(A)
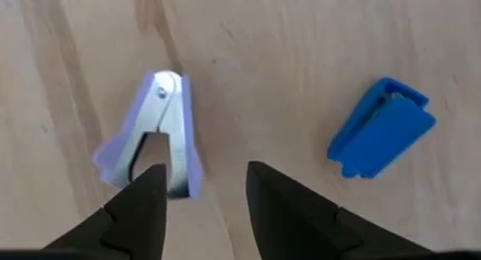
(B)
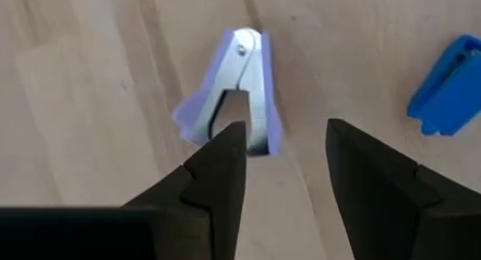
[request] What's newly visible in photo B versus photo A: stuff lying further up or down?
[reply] Down
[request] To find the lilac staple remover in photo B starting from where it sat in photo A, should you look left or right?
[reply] Right
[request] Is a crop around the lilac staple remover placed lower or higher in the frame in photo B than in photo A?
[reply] Higher
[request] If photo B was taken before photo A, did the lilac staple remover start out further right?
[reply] Yes
